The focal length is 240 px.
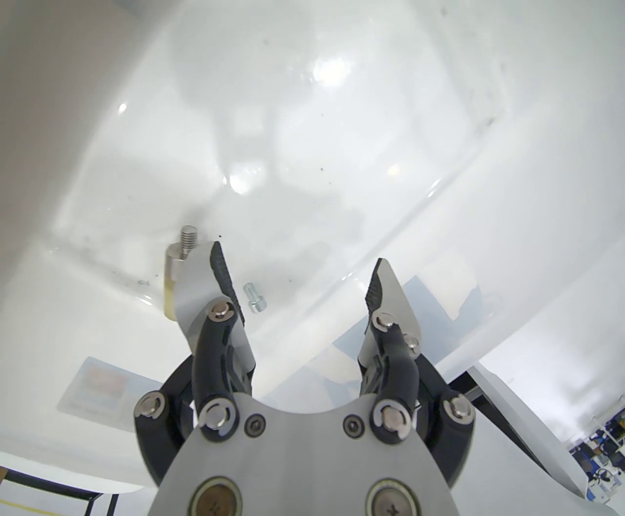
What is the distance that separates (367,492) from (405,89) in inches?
6.99

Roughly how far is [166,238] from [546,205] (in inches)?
11.82

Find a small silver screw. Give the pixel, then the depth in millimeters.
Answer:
(254, 297), 176 millimeters

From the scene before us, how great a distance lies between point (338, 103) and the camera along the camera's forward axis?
0.420 ft

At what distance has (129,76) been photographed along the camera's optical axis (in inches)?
4.04

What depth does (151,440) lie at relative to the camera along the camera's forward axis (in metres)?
0.06

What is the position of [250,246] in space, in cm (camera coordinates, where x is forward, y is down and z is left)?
(15.7, -1.2, 3.6)

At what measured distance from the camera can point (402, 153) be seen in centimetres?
14.9

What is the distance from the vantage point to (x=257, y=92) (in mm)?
117

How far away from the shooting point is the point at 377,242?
17.8 cm

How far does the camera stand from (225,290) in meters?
0.10

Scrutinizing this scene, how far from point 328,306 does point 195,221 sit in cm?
12.2

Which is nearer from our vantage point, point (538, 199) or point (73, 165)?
point (73, 165)

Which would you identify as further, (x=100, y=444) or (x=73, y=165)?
(x=100, y=444)

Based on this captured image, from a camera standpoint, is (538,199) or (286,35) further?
(538,199)

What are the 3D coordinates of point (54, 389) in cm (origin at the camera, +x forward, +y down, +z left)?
(17.7, 10.5, 20.8)

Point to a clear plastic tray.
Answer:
(341, 122)

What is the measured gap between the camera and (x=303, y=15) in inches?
4.17

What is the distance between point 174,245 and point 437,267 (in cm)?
20.6
